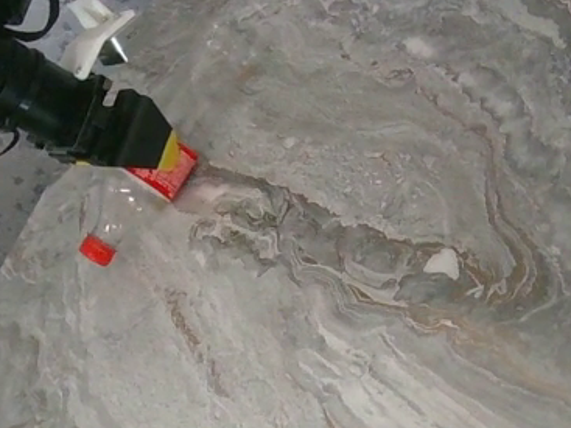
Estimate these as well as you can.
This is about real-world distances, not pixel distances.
Give an estimate of the distance between pixel (x=520, y=343) and pixel (x=459, y=86). Round it.
=> 18 cm
From the camera, how far is pixel (x=459, y=86)? Round it.
=> 42 cm
Say which is more distant from the camera: pixel (x=521, y=413) or pixel (x=10, y=151).
=> Pixel (x=10, y=151)
From pixel (x=10, y=151), how far is pixel (x=98, y=201)? Round it.
=> 20 cm
Out of pixel (x=98, y=201) and pixel (x=520, y=343), which one is the farther away?
=> Pixel (x=98, y=201)
At what distance from the camera does pixel (x=507, y=318) appear? Round it.
=> 32 cm
Are the camera and pixel (x=173, y=182) separated by more than 28 cm? Yes or no?
=> Yes
